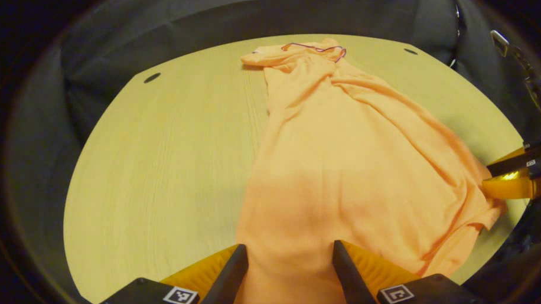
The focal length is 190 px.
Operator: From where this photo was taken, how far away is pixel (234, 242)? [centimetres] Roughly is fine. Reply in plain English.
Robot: Pixel (234, 242) appears at a camera distance of 14 cm.
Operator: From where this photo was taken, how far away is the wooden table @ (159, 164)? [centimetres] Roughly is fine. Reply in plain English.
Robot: The wooden table @ (159, 164) appears at a camera distance of 21 cm.
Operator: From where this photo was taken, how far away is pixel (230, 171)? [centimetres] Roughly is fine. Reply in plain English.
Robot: Pixel (230, 171) appears at a camera distance of 19 cm.
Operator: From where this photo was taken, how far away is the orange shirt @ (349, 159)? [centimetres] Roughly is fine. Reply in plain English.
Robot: The orange shirt @ (349, 159) appears at a camera distance of 18 cm.
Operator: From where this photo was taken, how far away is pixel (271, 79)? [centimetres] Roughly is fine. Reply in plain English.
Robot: Pixel (271, 79) appears at a camera distance of 30 cm.
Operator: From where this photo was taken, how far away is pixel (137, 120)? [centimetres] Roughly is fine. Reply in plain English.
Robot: Pixel (137, 120) appears at a camera distance of 30 cm.
